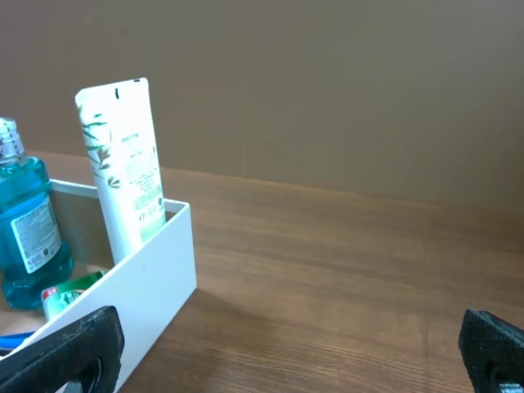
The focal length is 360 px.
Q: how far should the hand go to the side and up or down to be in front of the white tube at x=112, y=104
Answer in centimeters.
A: Left: 13.6 cm, then up: 2.6 cm
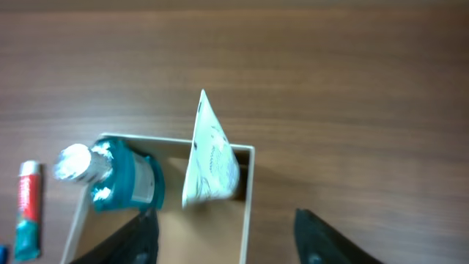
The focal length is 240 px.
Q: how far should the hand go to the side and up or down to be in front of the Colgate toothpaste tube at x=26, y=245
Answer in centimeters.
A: Left: 29.6 cm, then down: 21.8 cm
